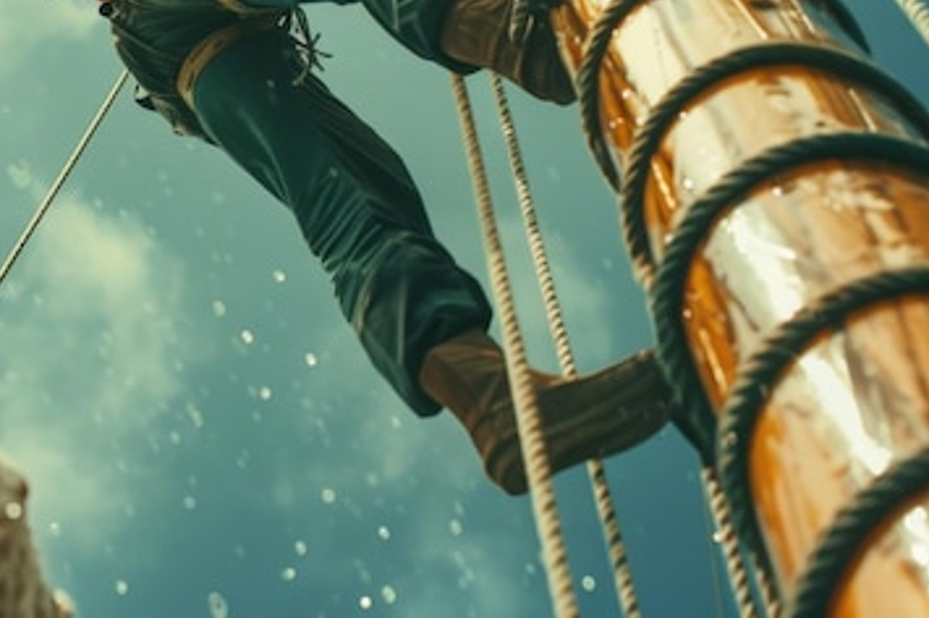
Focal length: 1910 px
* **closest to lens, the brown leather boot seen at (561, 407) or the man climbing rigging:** brown leather boot
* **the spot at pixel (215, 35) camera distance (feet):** 10.1
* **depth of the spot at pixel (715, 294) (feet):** 5.6
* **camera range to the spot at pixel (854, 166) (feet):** 5.6
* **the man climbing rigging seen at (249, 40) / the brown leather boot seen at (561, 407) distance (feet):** 3.5
